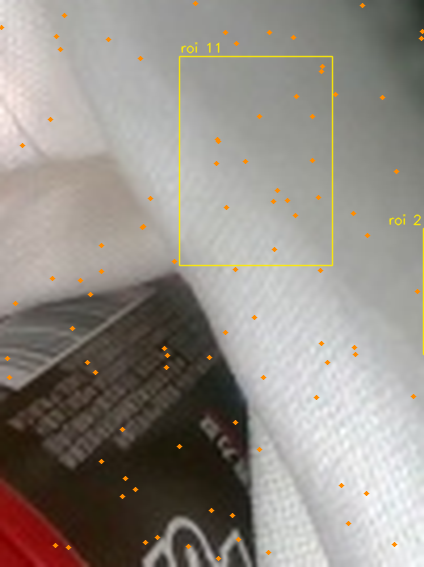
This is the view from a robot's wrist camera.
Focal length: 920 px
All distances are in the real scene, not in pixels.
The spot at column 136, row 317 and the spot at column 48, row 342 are 12 millimeters apart.
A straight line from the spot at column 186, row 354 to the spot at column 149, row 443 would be 15 millimeters long.
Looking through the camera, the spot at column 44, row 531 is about 100 millimeters away.
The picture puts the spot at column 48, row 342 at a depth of 127 millimeters.
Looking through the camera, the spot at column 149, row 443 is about 115 millimeters away.
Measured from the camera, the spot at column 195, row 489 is 114 millimeters away.
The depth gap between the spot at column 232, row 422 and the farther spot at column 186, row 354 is 23 millimeters.
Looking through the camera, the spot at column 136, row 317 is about 130 millimeters away.
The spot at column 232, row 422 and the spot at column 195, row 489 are 14 millimeters apart.
